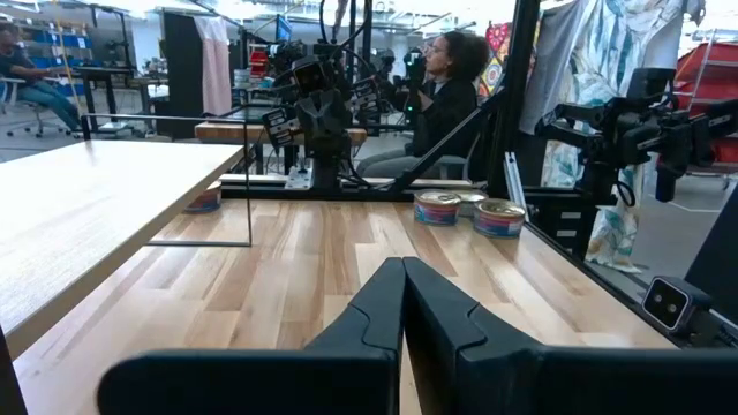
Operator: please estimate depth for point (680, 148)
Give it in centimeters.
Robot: Approx. 65.1 cm
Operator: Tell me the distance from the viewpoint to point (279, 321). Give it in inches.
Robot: Approx. 15.3 in
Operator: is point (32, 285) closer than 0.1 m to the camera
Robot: No
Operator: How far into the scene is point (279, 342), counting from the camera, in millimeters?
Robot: Approx. 357 mm
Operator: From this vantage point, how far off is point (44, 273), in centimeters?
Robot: Approx. 17.4 cm
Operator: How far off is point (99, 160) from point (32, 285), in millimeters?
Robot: Approx. 268 mm
